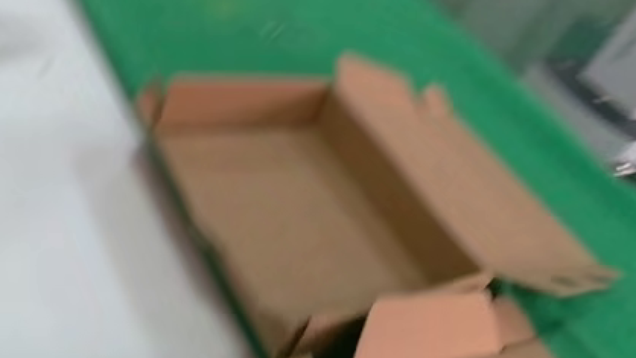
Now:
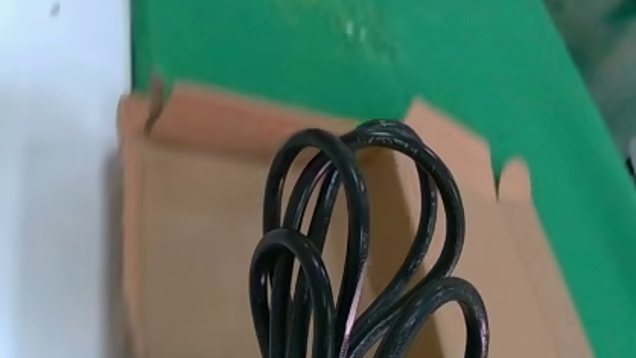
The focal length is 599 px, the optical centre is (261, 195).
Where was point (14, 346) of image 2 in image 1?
[124, 290]
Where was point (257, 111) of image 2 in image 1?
[234, 84]
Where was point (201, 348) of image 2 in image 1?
[259, 258]
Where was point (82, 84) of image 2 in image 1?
[90, 110]
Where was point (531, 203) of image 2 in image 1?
[455, 114]
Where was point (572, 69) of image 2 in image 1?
[446, 17]
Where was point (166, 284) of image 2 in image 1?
[215, 223]
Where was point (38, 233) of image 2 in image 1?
[106, 214]
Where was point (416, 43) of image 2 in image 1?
[321, 26]
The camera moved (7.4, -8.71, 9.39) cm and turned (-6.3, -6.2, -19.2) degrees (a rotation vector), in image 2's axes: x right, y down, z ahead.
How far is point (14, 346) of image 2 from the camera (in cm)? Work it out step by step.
In image 1: (124, 290)
Lens distortion: small
Corrected for the turn = (124, 290) rotated by (6.3, 6.2, 19.2) degrees = (178, 185)
Shift in x = 178 - 14 = 164 px
Pixels from centre = 178 - 261 = -83 px
Depth = (focal length × move right - pixels from centre × move ahead) / shift = (599 × 7.4 - (-83) × 9.39) / 164 = (4432.6 - (-779.37)) / 164 = 5211.97 / 164 = 31.8 cm
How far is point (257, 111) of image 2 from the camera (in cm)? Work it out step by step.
In image 1: (234, 84)
Lens distortion: small
Corrected for the turn = (234, 84) rotated by (6.3, 6.2, 19.2) degrees = (348, 23)
Shift in x = 348 - 257 = 91 px
Pixels from centre = 348 - 261 = 87 px
Depth = (focal length × move right - pixels from centre × move ahead) / shift = (599 × 7.4 - 87 × 9.39) / 91 = (4432.6 - 816.93) / 91 = 3615.67 / 91 = 39.7 cm
